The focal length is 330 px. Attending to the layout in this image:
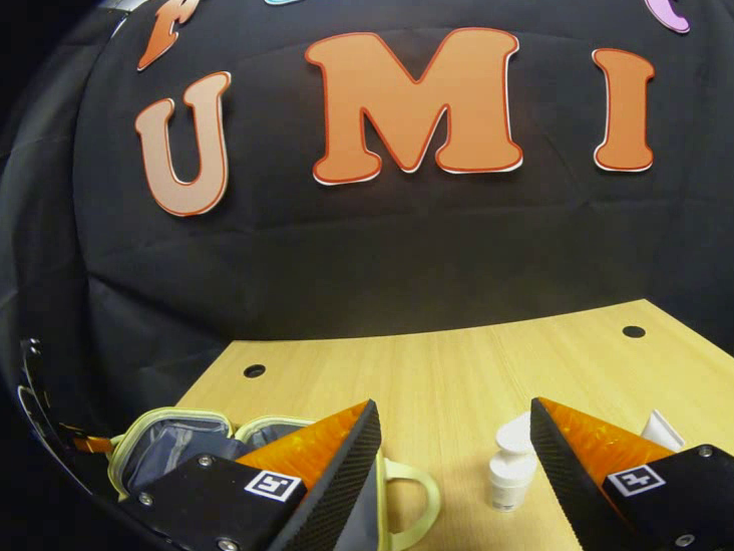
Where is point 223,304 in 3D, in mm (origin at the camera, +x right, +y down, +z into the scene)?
(-352, 79, 725)

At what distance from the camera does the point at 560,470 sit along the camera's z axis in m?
0.083

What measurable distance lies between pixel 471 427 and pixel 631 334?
1.402ft

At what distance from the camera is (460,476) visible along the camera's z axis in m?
0.345

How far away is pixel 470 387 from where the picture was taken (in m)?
0.521

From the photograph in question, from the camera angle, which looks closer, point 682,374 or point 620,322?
point 682,374

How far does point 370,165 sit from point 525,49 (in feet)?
1.209

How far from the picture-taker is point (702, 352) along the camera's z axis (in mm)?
359

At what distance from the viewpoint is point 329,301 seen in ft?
2.264

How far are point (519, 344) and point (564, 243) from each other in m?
0.258

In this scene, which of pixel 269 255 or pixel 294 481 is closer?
pixel 294 481

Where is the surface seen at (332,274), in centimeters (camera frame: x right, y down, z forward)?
(-7.1, -0.2, 65.3)

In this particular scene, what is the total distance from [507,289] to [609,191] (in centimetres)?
32.1

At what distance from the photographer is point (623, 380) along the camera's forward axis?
1.333 feet

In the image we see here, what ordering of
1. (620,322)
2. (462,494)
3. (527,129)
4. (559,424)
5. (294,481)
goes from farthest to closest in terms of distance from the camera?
(620,322) > (527,129) > (462,494) > (559,424) > (294,481)

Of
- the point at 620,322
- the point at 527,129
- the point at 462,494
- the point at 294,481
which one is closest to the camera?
the point at 294,481

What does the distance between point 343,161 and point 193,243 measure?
0.396m

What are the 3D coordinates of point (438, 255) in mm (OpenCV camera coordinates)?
(136, -43, 604)

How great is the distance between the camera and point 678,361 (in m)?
0.376

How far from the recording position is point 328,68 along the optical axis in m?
0.438

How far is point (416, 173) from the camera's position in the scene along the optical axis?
0.523m

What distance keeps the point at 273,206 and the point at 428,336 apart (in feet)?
1.492
